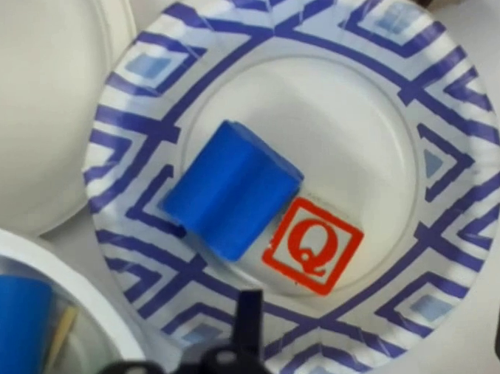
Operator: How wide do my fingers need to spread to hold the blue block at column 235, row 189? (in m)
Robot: roughly 0.033 m
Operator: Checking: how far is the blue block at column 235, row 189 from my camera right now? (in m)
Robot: roughly 0.180 m
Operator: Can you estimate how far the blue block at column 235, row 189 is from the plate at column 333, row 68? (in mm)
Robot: roughly 67 mm
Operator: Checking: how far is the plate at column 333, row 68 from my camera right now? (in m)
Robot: roughly 0.207 m
